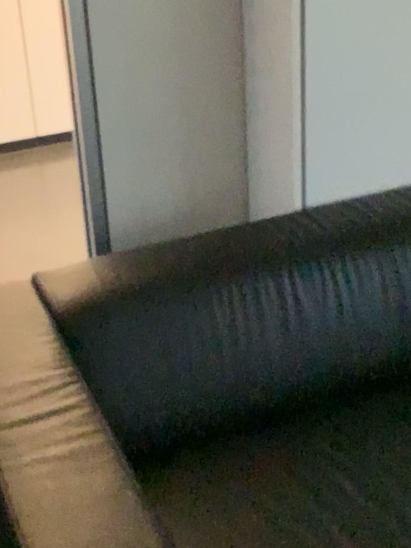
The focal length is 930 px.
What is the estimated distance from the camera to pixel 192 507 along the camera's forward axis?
5.29ft

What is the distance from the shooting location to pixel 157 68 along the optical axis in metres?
2.09

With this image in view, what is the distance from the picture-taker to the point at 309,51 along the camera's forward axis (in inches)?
76.5

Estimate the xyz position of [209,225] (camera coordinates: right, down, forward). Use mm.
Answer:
(11, -122, 2313)

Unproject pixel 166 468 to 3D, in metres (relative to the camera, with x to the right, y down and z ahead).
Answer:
(-0.07, 0.35, 1.73)

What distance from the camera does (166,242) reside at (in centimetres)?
222

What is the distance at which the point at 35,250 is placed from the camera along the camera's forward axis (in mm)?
3491

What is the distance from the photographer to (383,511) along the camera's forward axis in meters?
1.58

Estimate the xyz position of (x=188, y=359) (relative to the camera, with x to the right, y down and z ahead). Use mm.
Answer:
(-33, 163, 1801)

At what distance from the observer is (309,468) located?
1.69 meters

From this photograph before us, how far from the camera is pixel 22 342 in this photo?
1.64 metres

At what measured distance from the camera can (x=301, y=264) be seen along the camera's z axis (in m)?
1.88
